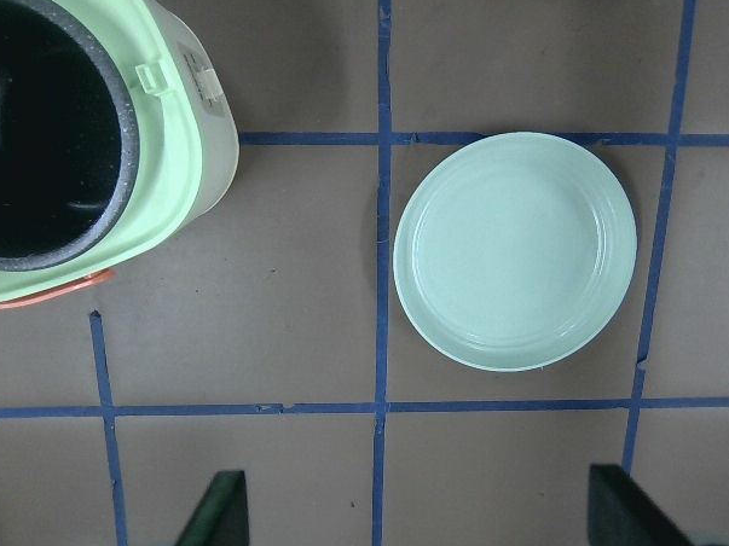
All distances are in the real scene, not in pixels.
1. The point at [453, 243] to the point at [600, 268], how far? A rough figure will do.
I'd say 126 mm.
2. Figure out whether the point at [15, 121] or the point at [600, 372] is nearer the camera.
Looks like the point at [15, 121].
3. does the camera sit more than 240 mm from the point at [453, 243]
yep
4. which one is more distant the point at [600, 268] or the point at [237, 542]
My answer is the point at [600, 268].
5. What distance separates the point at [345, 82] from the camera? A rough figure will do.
It's roughly 440 mm from the lens.
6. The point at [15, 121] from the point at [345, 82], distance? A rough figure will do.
Looks like 231 mm.
